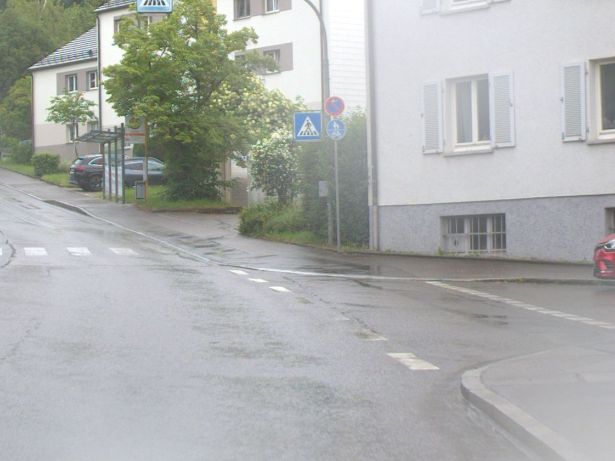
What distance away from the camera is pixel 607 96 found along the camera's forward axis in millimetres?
34126

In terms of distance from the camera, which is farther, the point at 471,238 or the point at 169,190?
the point at 169,190

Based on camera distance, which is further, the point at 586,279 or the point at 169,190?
the point at 169,190

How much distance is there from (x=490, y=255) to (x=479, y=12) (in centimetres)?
475

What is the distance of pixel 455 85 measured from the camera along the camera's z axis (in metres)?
37.0

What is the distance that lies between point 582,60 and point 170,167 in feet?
152

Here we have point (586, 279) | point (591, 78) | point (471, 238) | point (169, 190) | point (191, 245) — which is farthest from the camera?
point (169, 190)

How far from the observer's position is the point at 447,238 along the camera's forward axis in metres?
37.3

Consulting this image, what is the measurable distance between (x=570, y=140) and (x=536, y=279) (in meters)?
5.26

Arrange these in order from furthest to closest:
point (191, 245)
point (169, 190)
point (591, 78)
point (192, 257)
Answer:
point (169, 190), point (191, 245), point (192, 257), point (591, 78)

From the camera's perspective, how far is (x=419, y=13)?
37.8 m

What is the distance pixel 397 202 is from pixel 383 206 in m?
0.67

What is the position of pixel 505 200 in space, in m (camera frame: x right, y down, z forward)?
(3.80, -0.56, 36.07)

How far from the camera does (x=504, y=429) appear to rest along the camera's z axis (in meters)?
11.7

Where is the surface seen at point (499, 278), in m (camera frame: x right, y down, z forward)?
(3.12, 0.78, 30.60)

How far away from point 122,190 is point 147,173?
3.30 metres

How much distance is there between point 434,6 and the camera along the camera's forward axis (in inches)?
1477

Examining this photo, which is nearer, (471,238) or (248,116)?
(471,238)

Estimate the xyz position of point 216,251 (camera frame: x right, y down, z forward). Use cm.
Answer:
(-194, 45, 4014)

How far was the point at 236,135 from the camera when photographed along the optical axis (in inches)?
2600

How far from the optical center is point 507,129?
35915 mm

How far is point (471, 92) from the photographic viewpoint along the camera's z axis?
37.0 metres

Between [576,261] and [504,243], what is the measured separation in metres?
2.41
